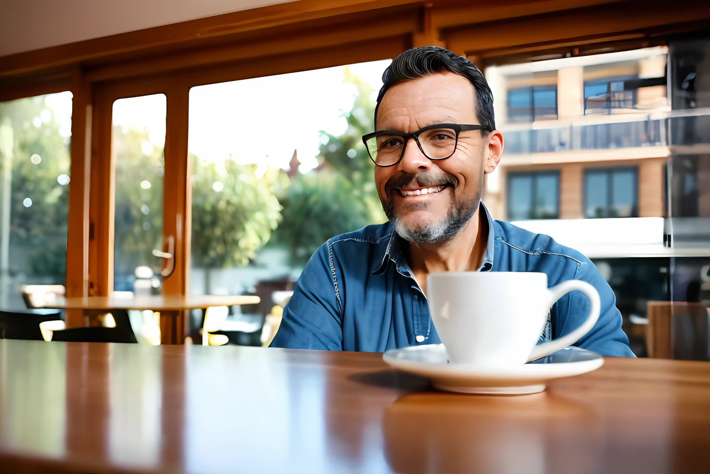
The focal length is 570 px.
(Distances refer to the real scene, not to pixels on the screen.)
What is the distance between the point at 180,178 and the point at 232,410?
4.18 metres

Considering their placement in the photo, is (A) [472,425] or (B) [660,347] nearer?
(A) [472,425]

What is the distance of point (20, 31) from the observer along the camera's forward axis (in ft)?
14.9

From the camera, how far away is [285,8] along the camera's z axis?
3469 mm

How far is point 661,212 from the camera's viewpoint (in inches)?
117

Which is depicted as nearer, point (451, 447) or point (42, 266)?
point (451, 447)

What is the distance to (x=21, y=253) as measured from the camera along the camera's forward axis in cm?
500

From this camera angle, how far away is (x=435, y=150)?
1201 millimetres

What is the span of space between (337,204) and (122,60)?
206 centimetres

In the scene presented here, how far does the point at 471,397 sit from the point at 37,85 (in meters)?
5.41

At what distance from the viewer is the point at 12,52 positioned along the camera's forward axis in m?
4.61

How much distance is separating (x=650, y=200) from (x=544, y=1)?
1.18 m

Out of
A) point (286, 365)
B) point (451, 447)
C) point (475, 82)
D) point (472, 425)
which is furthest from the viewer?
point (475, 82)

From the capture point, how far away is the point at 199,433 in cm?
25

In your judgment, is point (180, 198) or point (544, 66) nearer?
point (544, 66)

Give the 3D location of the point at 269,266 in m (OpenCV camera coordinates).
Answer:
(-0.62, 0.21, 4.11)

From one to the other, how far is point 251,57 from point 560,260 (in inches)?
127

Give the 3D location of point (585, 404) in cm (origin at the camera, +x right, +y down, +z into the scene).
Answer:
(14, 10, 34)

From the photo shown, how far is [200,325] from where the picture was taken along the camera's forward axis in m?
4.22

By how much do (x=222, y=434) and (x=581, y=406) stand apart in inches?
8.3

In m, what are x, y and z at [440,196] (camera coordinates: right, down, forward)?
(0.18, -0.09, 1.22)

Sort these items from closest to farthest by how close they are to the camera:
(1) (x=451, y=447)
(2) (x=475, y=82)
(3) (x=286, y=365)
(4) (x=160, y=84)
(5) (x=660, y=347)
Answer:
(1) (x=451, y=447) < (3) (x=286, y=365) < (2) (x=475, y=82) < (5) (x=660, y=347) < (4) (x=160, y=84)

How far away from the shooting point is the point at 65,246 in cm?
470
